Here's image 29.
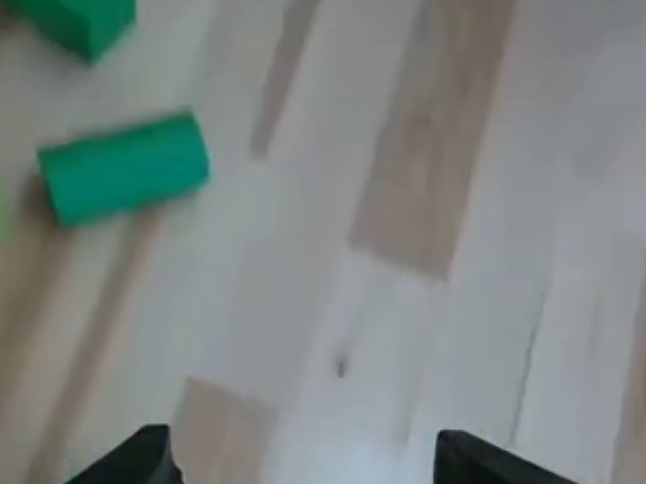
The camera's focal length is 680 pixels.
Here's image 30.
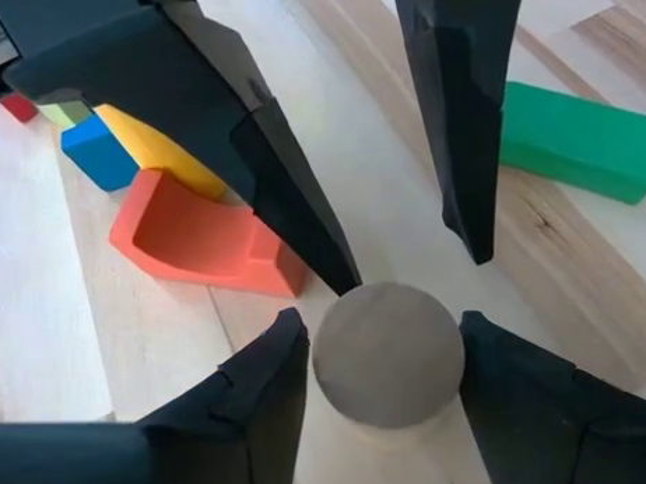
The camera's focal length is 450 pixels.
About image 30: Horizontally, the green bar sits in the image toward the right.
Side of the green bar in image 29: left.
